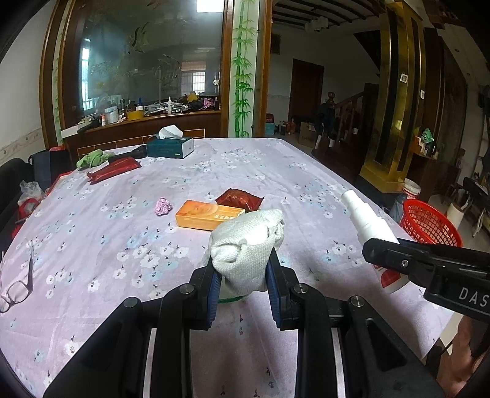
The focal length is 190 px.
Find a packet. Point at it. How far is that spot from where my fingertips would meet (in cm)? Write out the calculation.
Where the fingertips would meet: at (243, 253), depth ≈ 13.1 cm
Packet: at (240, 198), depth ≈ 31.9 cm
Forward = object depth - fingertip depth = 31.9 - 13.1 = 18.8 cm
Right of the fingertips ≈ -0.6 cm
Down from the fingertips ≈ -4.3 cm
Distance = √(forward² + right² + down²) = √(18.8² + (-0.6)² + (-4.3)²) = 19.3 cm
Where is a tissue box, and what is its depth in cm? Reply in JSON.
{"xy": [170, 147], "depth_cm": 54.4}
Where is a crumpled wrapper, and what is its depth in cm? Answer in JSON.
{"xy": [163, 206], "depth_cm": 30.9}
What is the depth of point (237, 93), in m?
1.16
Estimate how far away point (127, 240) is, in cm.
25.2
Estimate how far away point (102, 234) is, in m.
0.25
